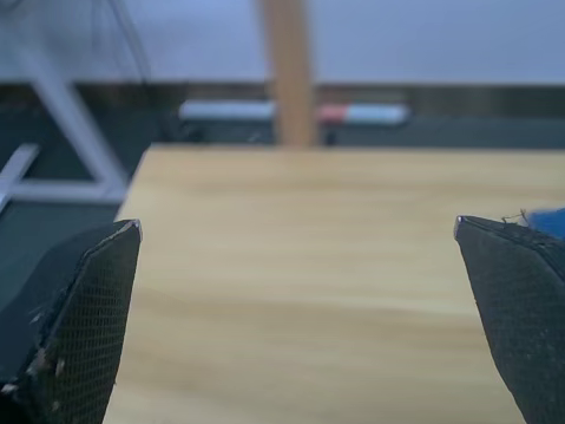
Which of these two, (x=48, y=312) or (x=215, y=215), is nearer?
(x=48, y=312)

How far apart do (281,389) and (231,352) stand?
30 millimetres

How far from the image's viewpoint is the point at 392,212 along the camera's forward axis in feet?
0.845

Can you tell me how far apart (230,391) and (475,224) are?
0.153m

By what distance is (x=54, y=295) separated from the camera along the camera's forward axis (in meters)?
0.065

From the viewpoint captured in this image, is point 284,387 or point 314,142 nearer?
point 284,387

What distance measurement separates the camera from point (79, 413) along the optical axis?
67 millimetres

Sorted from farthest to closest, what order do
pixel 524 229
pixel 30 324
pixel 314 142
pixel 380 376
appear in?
pixel 314 142 > pixel 380 376 > pixel 524 229 > pixel 30 324

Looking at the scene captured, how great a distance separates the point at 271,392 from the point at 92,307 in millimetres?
154

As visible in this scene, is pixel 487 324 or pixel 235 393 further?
pixel 235 393

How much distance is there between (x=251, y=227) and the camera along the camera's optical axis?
26.4 centimetres

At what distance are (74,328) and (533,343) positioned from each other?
0.235 feet

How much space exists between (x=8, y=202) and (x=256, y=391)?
4.159 ft

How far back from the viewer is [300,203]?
270 millimetres

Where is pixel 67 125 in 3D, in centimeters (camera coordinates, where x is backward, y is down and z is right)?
(-94.2, -18.1, -45.1)

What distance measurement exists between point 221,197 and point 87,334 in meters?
0.211

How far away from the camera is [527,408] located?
0.263 ft

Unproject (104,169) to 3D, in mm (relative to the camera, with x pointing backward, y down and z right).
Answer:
(-1044, -98, -411)

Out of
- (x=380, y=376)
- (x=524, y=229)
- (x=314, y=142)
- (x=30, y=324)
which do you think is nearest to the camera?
(x=30, y=324)

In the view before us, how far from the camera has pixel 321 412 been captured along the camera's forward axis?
20.2cm

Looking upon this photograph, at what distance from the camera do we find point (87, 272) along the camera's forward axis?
0.072 metres

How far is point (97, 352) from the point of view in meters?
0.075

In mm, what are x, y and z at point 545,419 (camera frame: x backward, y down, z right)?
(-75, 33, 41)
